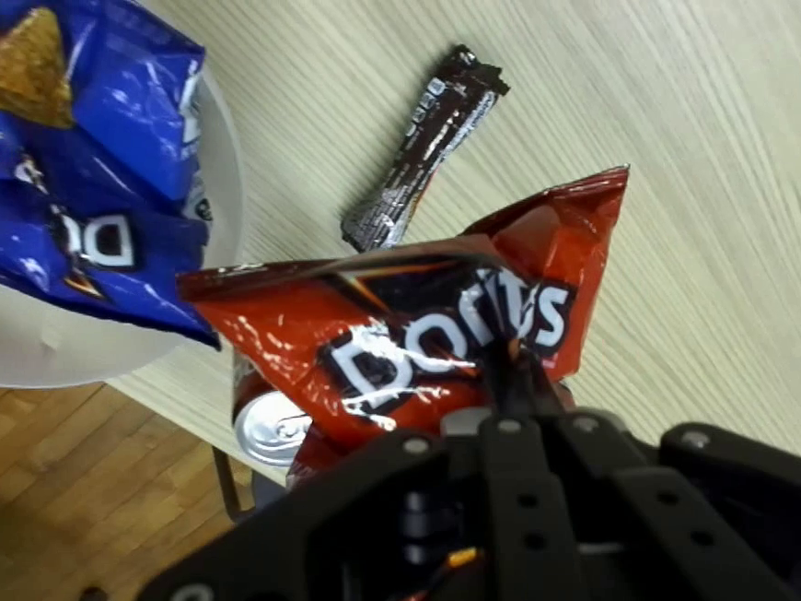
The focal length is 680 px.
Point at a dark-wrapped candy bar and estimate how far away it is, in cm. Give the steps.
Position in the image: (427, 152)
Edges: (351, 244), (483, 63)
Size in the image = √((483 - 351)² + (244 - 63)²) = 224 px
True size ≈ 12.1 cm
Distance = focal length × true size / size in the image = 680 × 12.1 / 224 = 36.7 cm
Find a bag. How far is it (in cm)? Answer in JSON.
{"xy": [289, 332], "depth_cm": 16.3}
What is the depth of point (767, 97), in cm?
39.6
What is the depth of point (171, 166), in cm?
25.8
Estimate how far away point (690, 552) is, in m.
0.09
